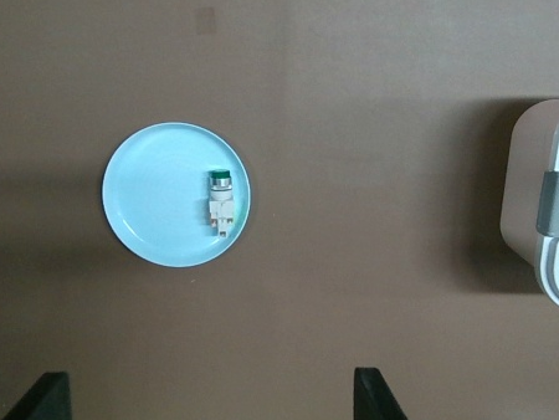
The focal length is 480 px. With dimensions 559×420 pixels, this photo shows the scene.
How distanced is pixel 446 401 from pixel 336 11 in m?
0.55

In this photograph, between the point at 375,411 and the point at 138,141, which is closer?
the point at 375,411

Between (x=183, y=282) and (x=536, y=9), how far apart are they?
0.55m

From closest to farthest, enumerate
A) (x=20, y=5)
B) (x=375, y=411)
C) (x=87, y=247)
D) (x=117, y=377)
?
(x=375, y=411) < (x=20, y=5) < (x=87, y=247) < (x=117, y=377)

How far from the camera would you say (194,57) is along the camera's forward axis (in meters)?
0.57

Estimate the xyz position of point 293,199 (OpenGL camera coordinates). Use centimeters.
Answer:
(1.8, 1.4, -62.1)

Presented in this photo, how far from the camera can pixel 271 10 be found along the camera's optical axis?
563 millimetres

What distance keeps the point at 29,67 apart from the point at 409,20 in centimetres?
46.2

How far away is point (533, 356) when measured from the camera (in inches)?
27.36

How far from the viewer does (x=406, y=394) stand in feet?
2.29

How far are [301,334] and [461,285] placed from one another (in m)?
0.23

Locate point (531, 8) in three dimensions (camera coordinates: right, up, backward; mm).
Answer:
(298, 240, -583)

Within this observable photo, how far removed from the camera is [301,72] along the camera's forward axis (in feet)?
1.91

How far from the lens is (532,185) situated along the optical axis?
1.740 ft

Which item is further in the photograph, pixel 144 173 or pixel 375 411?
pixel 144 173

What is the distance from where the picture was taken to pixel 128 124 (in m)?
0.58

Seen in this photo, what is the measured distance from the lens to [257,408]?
690 mm

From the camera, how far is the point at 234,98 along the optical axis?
1.920 feet

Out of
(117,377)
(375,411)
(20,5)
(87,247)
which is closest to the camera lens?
(375,411)

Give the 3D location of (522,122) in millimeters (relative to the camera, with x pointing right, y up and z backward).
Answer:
(286, 104, -585)

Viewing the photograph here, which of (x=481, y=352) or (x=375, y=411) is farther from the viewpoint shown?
(x=481, y=352)

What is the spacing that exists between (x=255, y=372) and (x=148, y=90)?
0.41m

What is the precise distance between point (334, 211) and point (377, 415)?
1.667ft
